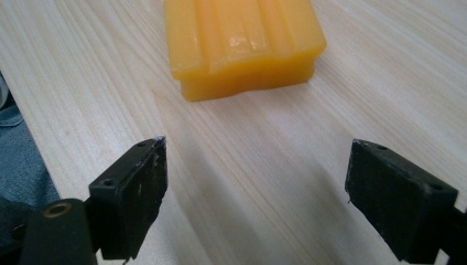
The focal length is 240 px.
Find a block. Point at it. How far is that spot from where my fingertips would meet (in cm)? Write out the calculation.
Where the fingertips would meet: at (252, 146), depth ≈ 11.2 cm
Block: at (242, 41), depth ≈ 11.1 cm
Forward = object depth - fingertip depth = 11.1 - 11.2 = -0.1 cm
Right of the fingertips ≈ -0.4 cm
Down from the fingertips ≈ -4.9 cm
Distance = √(forward² + right² + down²) = √((-0.1)² + (-0.4)² + (-4.9)²) = 4.9 cm
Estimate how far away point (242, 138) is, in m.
0.129
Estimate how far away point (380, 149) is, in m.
0.080
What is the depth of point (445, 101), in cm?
13.4
